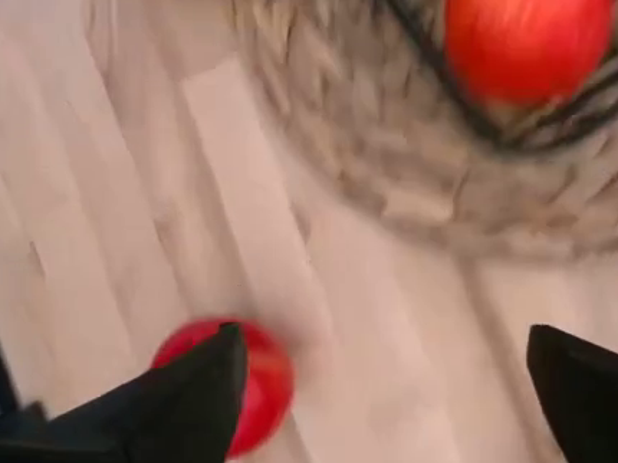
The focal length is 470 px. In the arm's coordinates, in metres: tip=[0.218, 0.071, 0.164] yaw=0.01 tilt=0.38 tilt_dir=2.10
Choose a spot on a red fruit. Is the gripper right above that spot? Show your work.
Red fruit: pixel (259, 381)
Where the gripper would land: (424, 282)
Gap right in the picture ≈ -0.082 m
Gap up in the picture ≈ -0.049 m
Picture right, in the arm's axes = (cos(yaw), sin(yaw)) = (cos(0.01), sin(0.01)) = (1.000, 0.010)
Picture up, in the arm's axes = (-sin(yaw), cos(yaw)) = (-0.010, 1.000)
Move = gap right × picture right + gap up × picture up = -0.082 × (1.000, 0.010) + (-0.049) × (-0.010, 1.000) = (-0.082, -0.050) m
Goal = tip + move = (0.218, 0.071) + (-0.082, -0.050) = (0.136, 0.021) m
Length of the move = √((-0.082)² + (-0.050)²) = 0.096 m
Lined up (within 0.02 m)? 0.096 ≥ 0.02, so no
